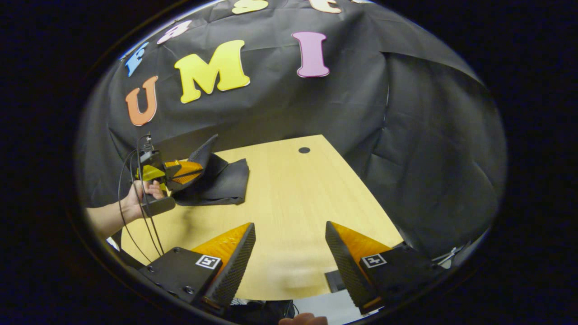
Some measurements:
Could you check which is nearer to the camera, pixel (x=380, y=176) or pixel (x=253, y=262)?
pixel (x=253, y=262)
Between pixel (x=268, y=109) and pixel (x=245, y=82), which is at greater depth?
pixel (x=268, y=109)
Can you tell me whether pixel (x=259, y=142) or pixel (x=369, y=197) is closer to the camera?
pixel (x=369, y=197)
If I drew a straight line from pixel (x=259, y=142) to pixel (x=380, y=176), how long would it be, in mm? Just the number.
811
